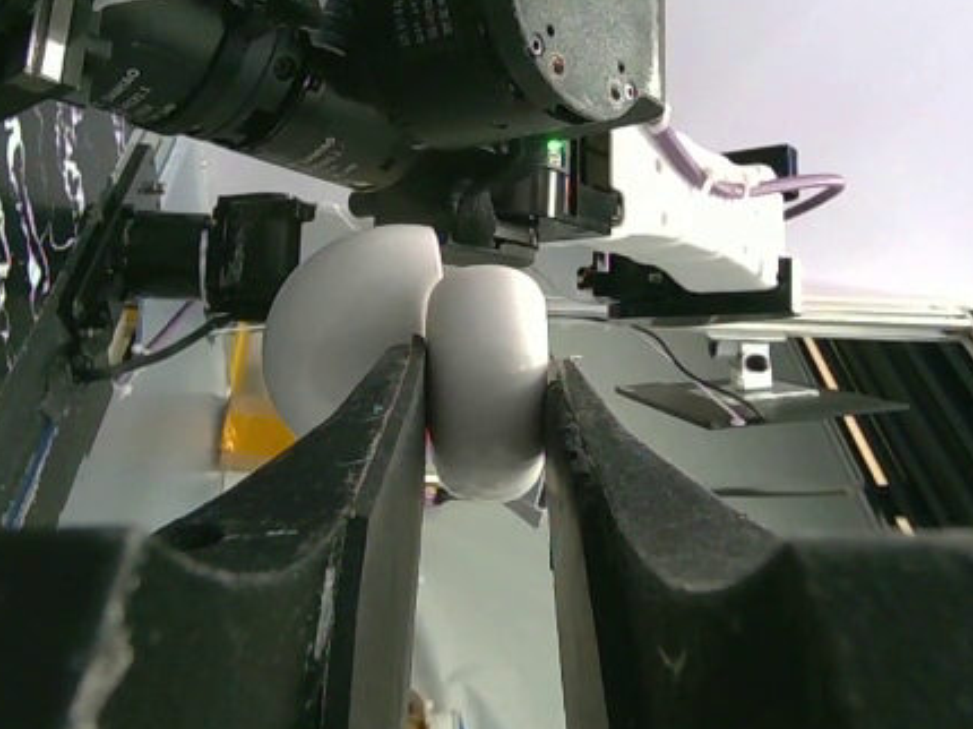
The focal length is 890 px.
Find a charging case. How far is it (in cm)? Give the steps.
Location: (467, 349)
Opposite edges: (487, 266), (487, 501)
Size in pixels = 501 − 266 = 235 px
True size ≈ 3.9 cm
Depth = focal length × true size ÷ size in pixels = 890 × 3.9 ÷ 235 = 14.8 cm
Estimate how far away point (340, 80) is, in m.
0.23
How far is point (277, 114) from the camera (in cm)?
22.9
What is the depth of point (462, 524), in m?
2.95
